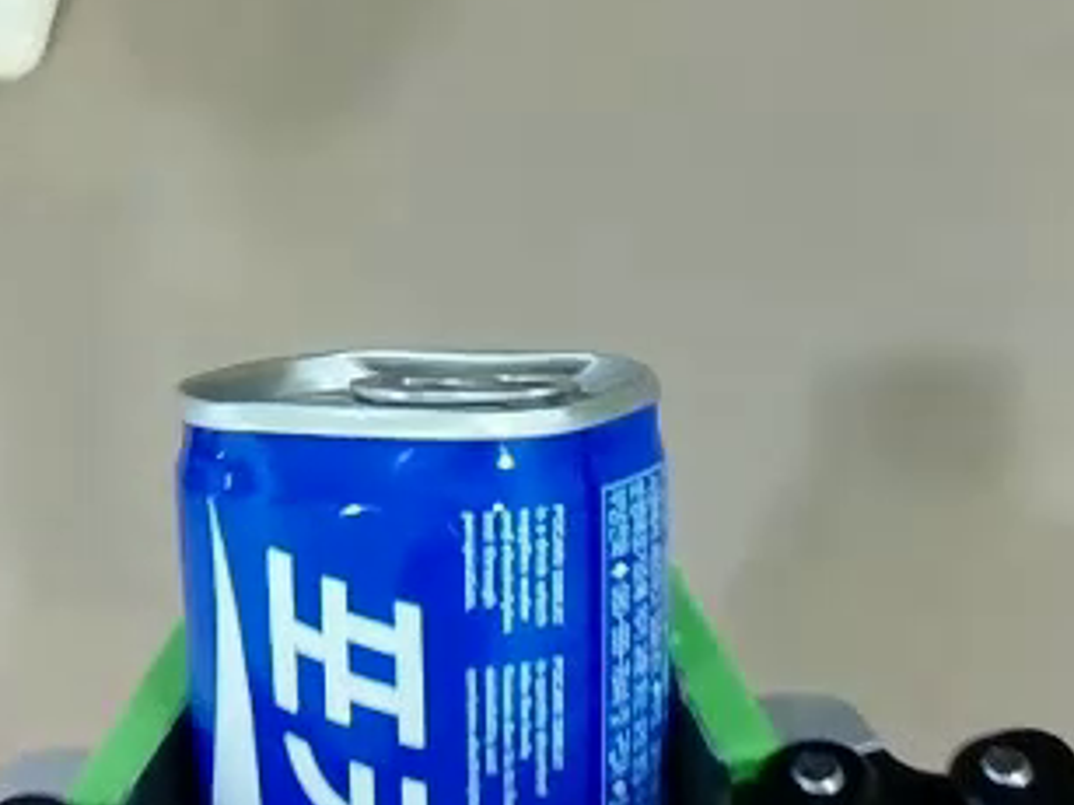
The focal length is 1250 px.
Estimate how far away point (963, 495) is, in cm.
31.5
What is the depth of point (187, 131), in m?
0.43
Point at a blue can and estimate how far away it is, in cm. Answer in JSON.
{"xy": [421, 537], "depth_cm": 10.1}
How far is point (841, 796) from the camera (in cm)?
9.8
